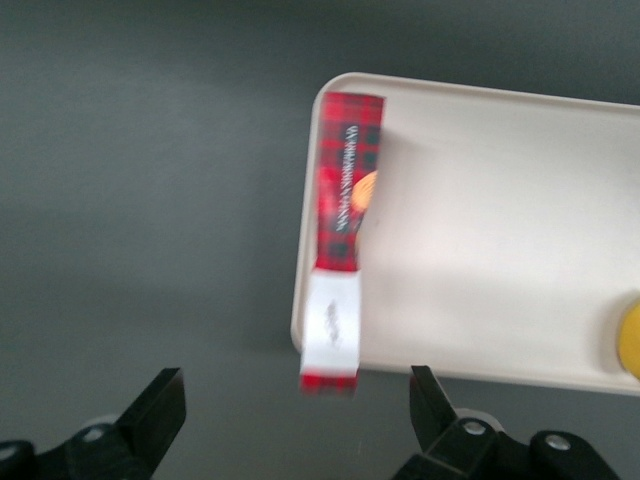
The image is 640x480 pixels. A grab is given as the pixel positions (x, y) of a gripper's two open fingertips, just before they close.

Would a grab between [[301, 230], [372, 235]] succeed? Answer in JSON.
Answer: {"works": true}

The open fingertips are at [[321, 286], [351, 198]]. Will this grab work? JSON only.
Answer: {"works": false, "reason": "too_narrow"}

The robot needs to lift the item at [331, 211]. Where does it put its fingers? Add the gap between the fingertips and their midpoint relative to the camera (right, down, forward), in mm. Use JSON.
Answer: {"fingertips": [[302, 238], [371, 244]], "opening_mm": 55, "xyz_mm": [11, -3, 311]}

